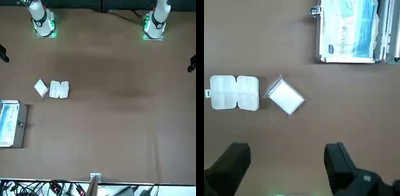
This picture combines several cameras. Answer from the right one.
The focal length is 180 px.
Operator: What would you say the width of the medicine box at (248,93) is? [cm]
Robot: around 10.9 cm
